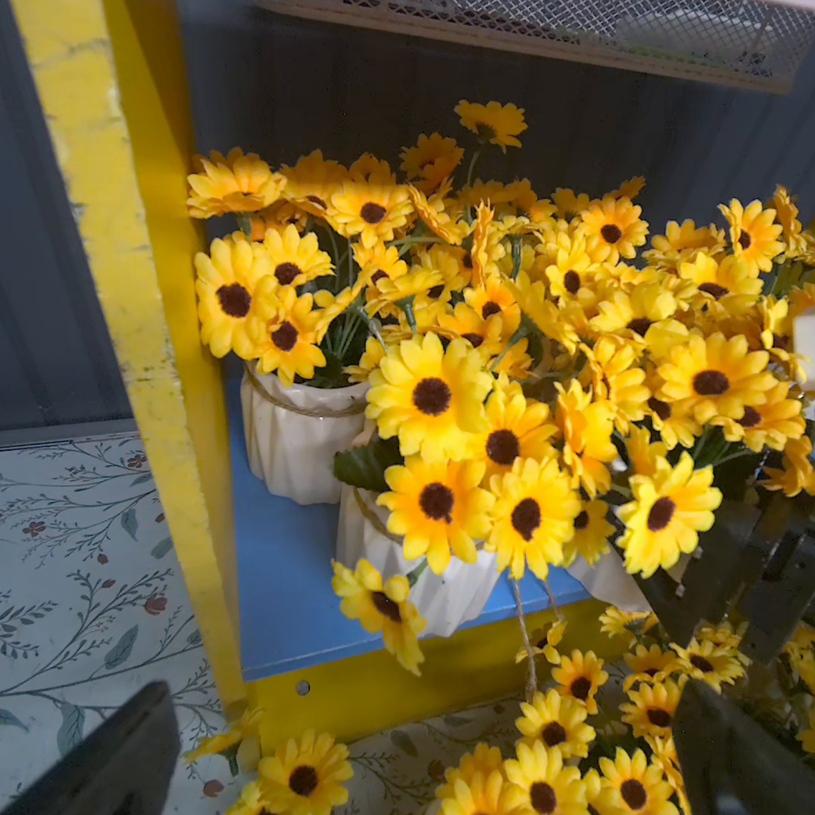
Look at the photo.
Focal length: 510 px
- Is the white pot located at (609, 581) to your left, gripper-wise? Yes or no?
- no
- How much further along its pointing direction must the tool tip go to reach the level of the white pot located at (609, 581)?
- 149 millimetres in the pointing direction.
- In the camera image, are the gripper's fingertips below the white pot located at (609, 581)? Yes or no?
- Yes.
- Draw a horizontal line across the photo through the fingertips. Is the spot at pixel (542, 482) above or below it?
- In the photo, the spot at pixel (542, 482) is above the fingertips.
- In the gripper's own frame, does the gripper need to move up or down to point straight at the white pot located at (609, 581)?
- The gripper should go down.
